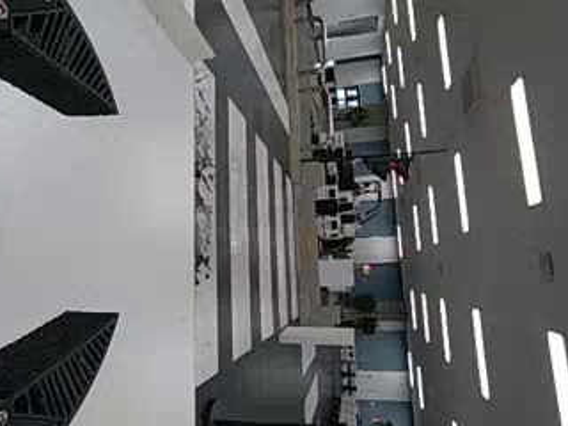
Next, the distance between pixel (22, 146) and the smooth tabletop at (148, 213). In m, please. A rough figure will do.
I'd say 0.2 m.
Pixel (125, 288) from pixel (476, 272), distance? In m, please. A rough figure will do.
Just about 6.2 m.
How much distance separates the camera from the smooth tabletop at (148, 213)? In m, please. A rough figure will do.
Somewhere near 0.5 m.
